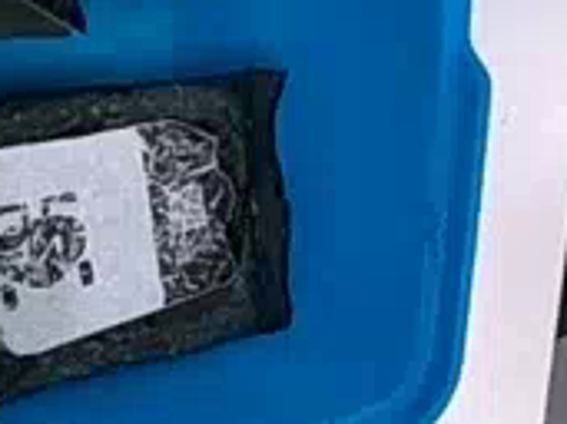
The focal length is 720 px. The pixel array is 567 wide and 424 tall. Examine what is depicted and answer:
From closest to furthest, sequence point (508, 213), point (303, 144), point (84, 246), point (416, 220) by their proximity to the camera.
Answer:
point (84, 246) < point (416, 220) < point (303, 144) < point (508, 213)

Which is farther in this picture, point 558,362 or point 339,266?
point 558,362

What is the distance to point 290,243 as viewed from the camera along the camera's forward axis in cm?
25.2

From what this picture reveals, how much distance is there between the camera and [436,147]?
214 mm

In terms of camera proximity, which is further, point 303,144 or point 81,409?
point 303,144

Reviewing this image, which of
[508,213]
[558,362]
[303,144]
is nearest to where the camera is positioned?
[303,144]

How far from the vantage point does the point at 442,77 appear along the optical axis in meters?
0.208

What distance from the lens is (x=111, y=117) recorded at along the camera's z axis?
204mm

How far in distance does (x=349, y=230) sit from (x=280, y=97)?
0.167 ft

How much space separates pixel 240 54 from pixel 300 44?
0.021 m

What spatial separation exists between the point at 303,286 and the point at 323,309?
11 mm

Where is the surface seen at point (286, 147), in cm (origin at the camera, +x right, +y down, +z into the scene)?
(0.2, -2.2, 24.9)

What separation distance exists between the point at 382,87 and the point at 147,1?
0.249 feet

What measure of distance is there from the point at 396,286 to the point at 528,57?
161 millimetres

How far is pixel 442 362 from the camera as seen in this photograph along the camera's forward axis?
0.750 ft

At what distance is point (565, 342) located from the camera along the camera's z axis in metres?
1.953

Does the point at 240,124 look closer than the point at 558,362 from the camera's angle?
Yes

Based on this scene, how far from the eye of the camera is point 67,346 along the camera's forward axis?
0.208 m

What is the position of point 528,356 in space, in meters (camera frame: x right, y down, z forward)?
(0.139, 0.082, 0.395)

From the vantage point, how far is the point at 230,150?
0.226 meters

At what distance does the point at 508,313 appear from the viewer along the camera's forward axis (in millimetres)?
372

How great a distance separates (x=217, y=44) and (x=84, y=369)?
0.110m

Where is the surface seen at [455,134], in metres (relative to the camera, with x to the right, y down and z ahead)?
(0.052, -0.023, 0.212)
